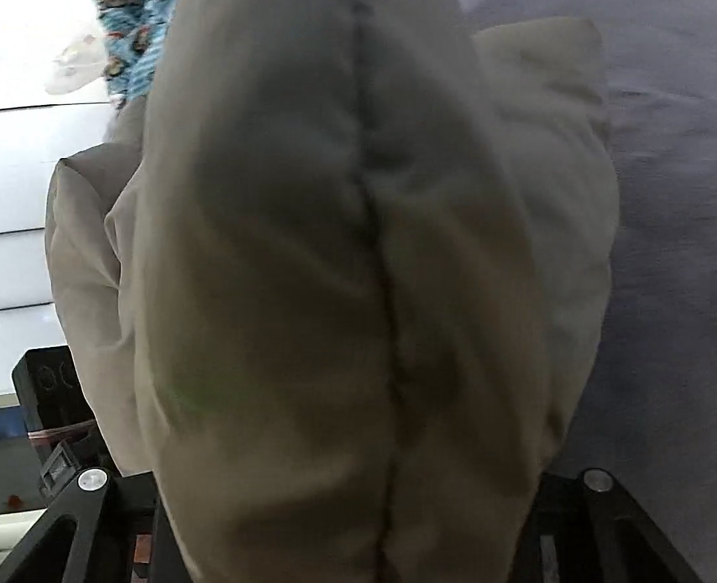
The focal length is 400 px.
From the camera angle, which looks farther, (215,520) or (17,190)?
(17,190)

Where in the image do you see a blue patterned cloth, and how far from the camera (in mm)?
[136,18], 608 mm

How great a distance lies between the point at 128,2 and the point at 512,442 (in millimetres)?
953

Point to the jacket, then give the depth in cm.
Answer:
(353, 235), 5.2 cm

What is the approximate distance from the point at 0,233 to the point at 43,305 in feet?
1.467

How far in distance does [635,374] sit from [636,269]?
0.032m

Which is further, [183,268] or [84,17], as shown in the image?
[84,17]

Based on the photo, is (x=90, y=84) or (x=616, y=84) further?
(x=90, y=84)

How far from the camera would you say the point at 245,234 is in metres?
0.049

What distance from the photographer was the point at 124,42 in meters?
0.599

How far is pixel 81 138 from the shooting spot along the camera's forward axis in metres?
1.728

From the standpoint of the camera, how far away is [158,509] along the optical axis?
0.065 meters

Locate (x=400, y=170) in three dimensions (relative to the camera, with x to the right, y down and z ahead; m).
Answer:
(0.006, -0.016, 0.053)

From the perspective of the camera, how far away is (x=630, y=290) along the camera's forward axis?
10.4cm

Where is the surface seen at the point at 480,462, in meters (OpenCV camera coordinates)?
(0.019, 0.026, 0.056)

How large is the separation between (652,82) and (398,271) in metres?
0.109

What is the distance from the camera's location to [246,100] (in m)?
0.048

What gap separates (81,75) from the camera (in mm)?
1537

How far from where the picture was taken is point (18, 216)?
1.474 m
